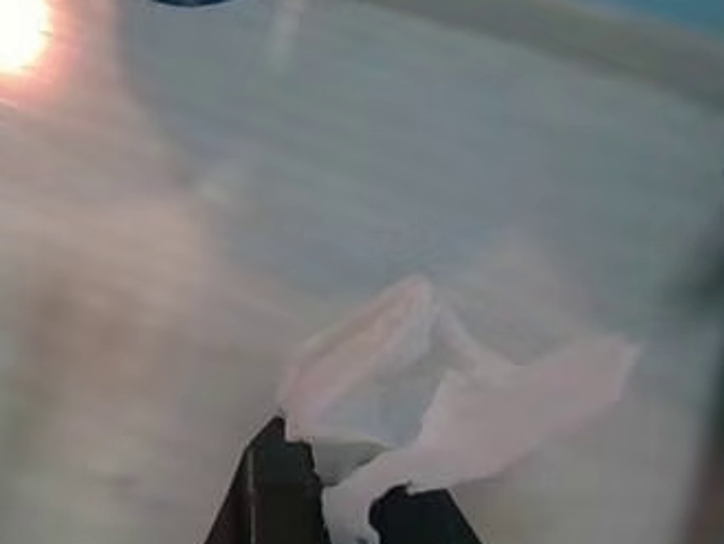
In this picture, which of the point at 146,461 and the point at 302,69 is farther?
the point at 302,69

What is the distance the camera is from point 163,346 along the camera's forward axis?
77.4 centimetres

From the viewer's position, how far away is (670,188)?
873 mm

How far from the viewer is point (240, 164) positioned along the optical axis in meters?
0.85

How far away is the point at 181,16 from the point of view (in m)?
0.92

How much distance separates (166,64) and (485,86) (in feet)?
1.05

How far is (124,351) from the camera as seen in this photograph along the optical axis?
77.1 centimetres

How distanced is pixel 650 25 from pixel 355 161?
293 mm

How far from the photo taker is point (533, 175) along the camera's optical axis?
2.844 ft

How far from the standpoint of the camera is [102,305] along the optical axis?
0.78 meters

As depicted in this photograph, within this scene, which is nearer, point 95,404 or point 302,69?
point 95,404

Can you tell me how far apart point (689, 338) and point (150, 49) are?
58.3 cm

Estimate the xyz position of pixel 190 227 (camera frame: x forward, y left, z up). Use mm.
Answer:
(817, 160, 42)

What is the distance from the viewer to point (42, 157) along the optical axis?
0.83m

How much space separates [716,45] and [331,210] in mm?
377

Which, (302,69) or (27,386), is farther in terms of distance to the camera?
(302,69)

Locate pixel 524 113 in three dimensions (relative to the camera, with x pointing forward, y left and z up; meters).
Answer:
(0.894, -0.155, 0.153)
